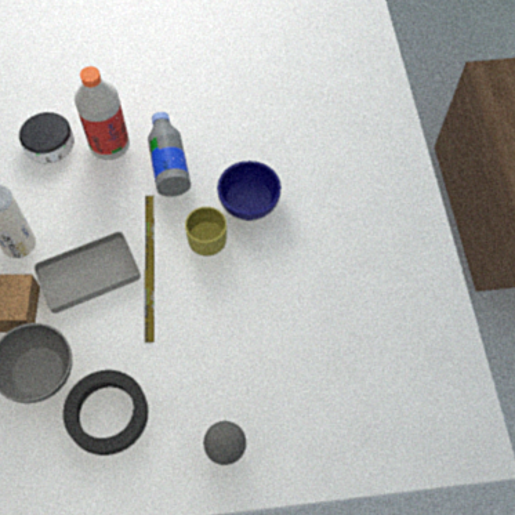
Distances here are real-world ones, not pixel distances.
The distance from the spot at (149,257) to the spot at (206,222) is 0.10 m.
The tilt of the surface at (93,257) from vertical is 89 deg.
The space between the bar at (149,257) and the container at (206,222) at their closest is 0.05 m.
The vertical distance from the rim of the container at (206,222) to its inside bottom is 0.04 m.
